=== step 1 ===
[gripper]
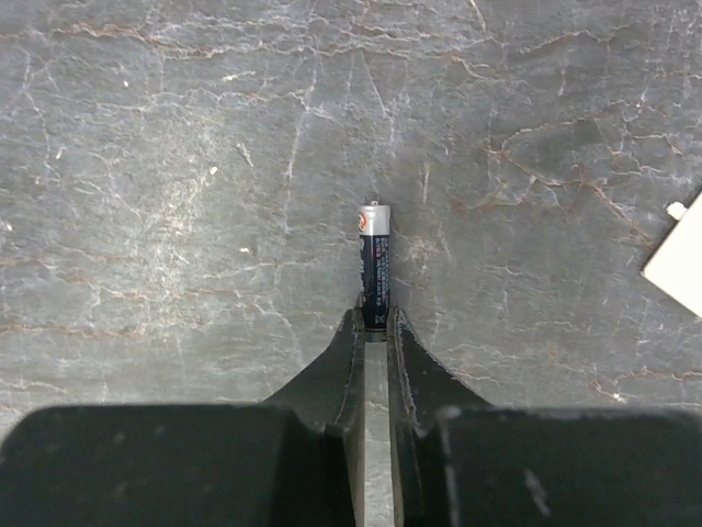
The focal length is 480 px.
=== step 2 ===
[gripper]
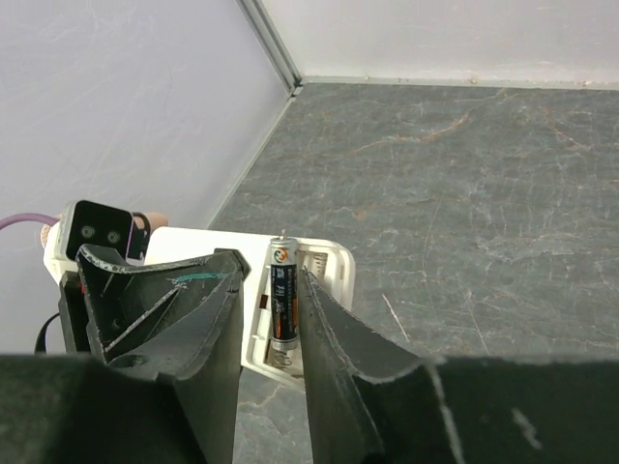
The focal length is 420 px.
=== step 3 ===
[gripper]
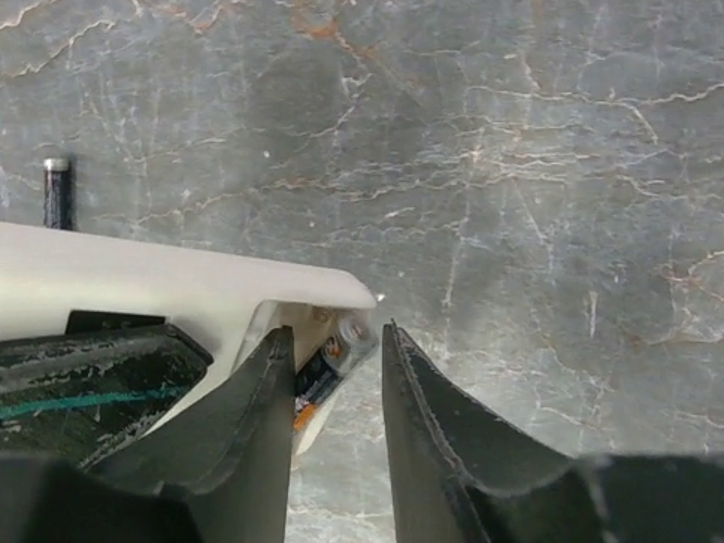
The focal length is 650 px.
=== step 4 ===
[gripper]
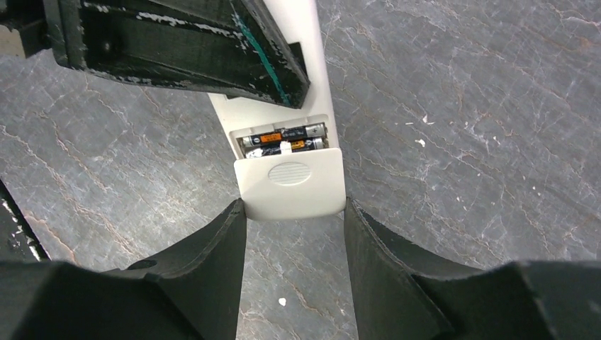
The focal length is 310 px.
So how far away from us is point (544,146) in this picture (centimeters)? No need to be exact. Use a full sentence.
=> The z-distance from the camera to point (544,146) is 31 centimeters.
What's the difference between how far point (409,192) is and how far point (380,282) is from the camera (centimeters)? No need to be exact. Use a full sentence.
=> The depth offset of point (409,192) relative to point (380,282) is 22 centimeters.
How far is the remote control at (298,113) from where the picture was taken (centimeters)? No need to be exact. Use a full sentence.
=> The range from the camera to the remote control at (298,113) is 13 centimeters.
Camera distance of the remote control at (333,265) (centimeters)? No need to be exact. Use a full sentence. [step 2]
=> In camera coordinates, the remote control at (333,265) has a depth of 15 centimeters.
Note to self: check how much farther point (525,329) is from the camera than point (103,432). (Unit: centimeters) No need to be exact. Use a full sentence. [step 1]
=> From the camera, point (525,329) is more distant than point (103,432) by 13 centimeters.
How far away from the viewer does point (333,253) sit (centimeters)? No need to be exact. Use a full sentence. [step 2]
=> Point (333,253) lies at roughly 15 centimeters from the camera.
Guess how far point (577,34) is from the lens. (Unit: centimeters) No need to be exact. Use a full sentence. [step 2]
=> From where the picture was taken, point (577,34) is about 56 centimeters away.
